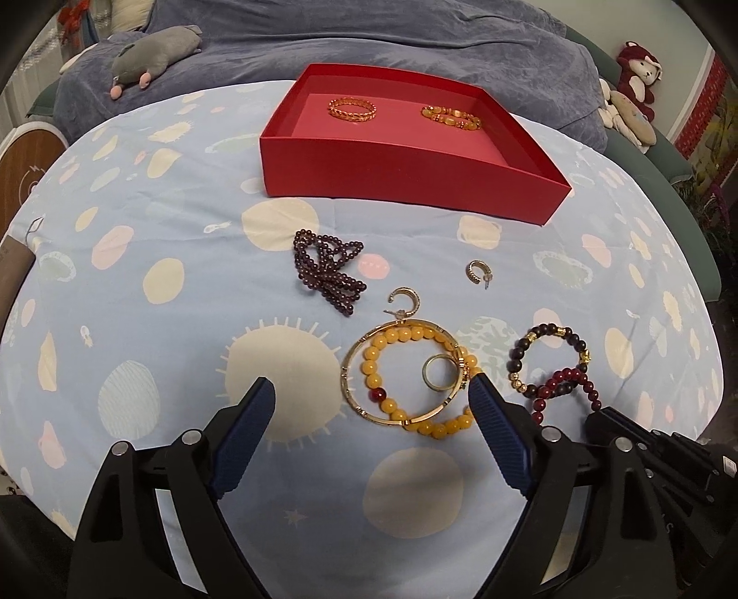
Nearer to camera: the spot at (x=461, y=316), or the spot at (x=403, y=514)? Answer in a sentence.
The spot at (x=403, y=514) is closer.
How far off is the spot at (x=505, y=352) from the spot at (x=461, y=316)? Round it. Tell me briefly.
Roughly 4cm in a straight line.
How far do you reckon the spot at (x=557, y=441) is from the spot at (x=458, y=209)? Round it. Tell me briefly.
About 19cm.
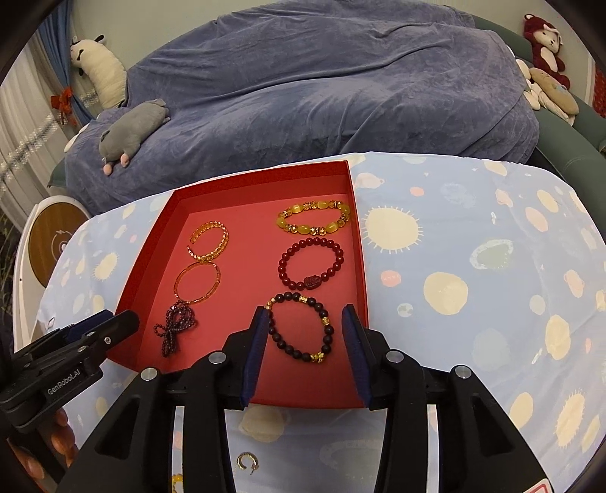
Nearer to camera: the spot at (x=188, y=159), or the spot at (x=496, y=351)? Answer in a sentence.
The spot at (x=496, y=351) is closer.
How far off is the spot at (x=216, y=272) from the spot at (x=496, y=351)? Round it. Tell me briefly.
Roughly 30cm in a straight line.
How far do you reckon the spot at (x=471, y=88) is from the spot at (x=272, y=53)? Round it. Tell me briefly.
About 87cm.
